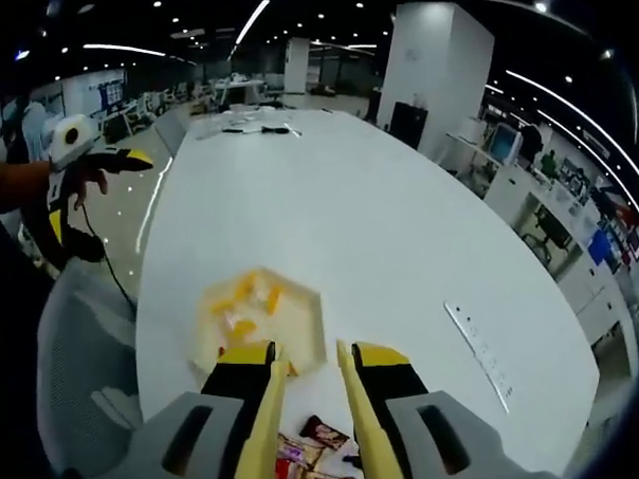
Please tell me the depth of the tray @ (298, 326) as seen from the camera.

13.0 inches

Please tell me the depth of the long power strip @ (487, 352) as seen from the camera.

12.2 inches

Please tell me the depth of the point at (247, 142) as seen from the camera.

35.5 inches

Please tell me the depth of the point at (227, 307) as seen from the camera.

12.7 inches

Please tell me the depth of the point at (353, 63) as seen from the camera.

184.0 inches

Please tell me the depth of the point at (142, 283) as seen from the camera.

13.4 inches

